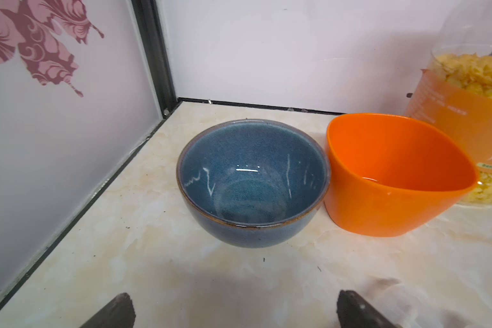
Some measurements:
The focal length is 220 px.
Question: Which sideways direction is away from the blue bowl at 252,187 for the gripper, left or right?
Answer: left

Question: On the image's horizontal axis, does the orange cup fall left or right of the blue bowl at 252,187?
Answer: right

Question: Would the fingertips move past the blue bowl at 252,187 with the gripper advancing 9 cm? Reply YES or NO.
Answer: NO

